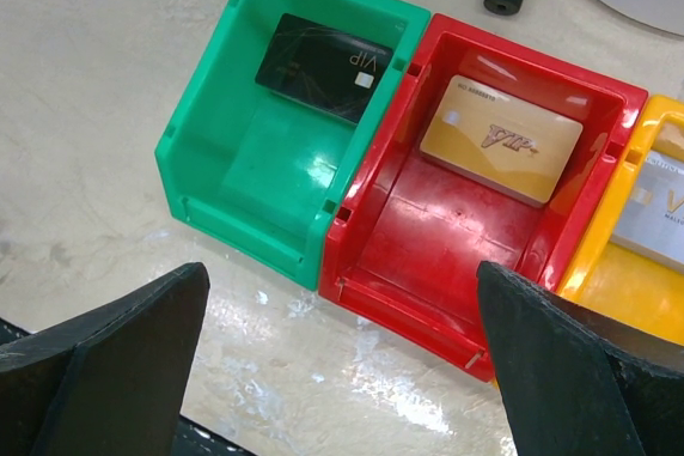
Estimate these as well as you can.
[request] Which way should the gripper drift, right or left, to bump into the yellow bin at (610,280)? Answer in JSON.
[reply] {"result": "right"}
[request] If the pale greyish card at (667,224) were shoved to the left across the picture, would it head toward the edge or the middle? Answer in JSON.
[reply] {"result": "the middle"}
